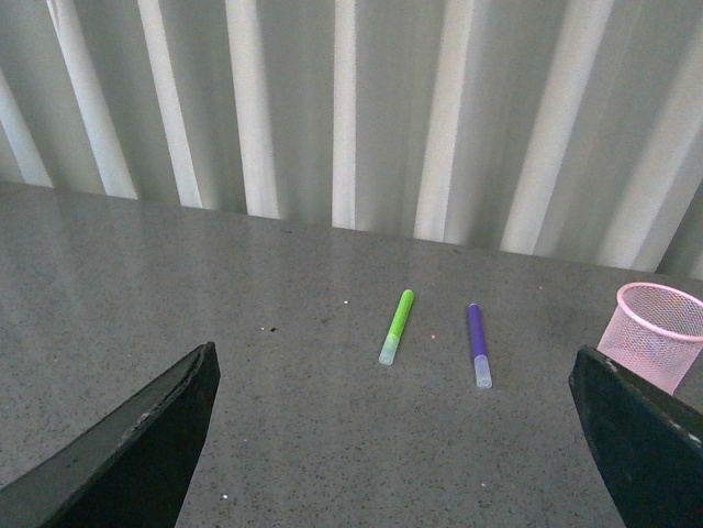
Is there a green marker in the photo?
Yes, a green marker is visible.

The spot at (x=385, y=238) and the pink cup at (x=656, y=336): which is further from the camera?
the spot at (x=385, y=238)

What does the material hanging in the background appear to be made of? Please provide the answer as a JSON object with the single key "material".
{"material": "fabric"}

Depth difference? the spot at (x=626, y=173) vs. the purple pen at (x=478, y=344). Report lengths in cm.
14.2 centimeters

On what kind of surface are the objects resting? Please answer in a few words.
A dark grey, speckled flat surface.

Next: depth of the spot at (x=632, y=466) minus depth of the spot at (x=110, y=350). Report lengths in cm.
-40.1 centimeters

